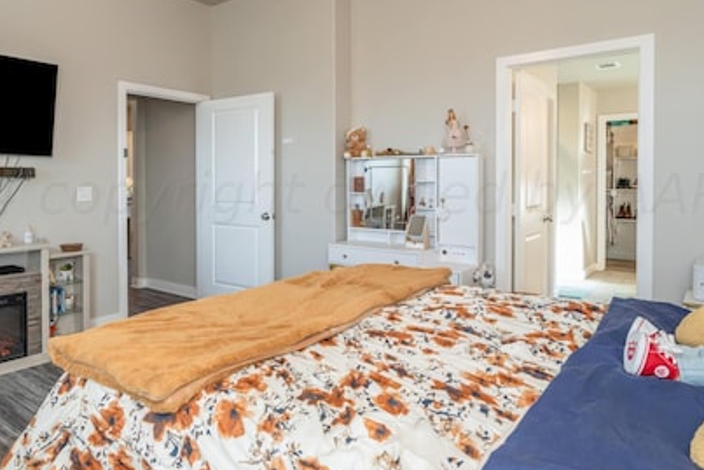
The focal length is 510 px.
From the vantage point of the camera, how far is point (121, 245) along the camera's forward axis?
4.11 m

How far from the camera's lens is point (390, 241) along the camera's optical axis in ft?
13.7

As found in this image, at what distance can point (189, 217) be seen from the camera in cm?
538

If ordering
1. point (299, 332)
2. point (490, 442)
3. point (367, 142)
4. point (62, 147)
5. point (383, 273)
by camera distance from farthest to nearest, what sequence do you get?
point (367, 142), point (62, 147), point (383, 273), point (299, 332), point (490, 442)

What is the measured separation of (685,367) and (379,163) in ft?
9.77

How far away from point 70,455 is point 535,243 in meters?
3.74

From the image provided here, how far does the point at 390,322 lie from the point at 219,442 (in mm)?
927

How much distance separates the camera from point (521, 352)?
1672mm

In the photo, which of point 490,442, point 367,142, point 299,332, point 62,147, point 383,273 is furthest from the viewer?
point 367,142

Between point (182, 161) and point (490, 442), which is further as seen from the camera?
point (182, 161)

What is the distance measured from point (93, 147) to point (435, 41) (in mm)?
2871

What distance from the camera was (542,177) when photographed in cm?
450

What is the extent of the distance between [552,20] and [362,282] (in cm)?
240

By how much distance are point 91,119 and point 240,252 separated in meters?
1.73

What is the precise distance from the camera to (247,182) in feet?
14.8

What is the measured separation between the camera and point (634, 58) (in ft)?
18.2

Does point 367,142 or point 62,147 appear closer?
point 62,147

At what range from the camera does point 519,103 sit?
387 cm

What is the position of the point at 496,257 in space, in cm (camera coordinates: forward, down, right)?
(386, 15, 100)

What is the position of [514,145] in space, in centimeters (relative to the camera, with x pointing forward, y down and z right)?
(384, -66, 114)

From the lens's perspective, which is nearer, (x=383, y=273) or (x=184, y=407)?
(x=184, y=407)

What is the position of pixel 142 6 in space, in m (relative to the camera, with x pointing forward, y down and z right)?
(4.16, -2.04, -1.87)

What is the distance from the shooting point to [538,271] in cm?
448
